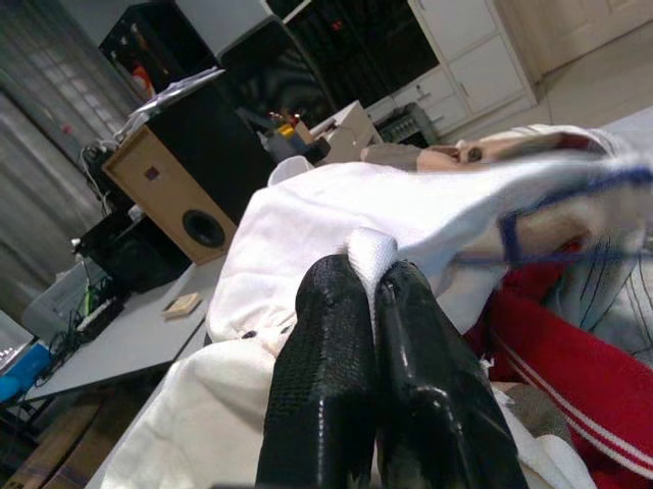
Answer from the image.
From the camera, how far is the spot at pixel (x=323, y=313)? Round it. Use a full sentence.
The z-distance from the camera to the spot at pixel (x=323, y=313) is 7 cm.
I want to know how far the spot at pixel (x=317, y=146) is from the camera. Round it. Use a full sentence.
Judging by eye, the spot at pixel (x=317, y=146) is 113 cm from the camera.
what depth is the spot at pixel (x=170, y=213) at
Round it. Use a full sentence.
The estimated depth of the spot at pixel (x=170, y=213) from the camera is 99 cm.
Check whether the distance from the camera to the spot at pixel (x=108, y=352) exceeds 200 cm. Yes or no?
No.
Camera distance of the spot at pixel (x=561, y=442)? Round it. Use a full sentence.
Looking through the camera, the spot at pixel (x=561, y=442) is about 14 cm away.
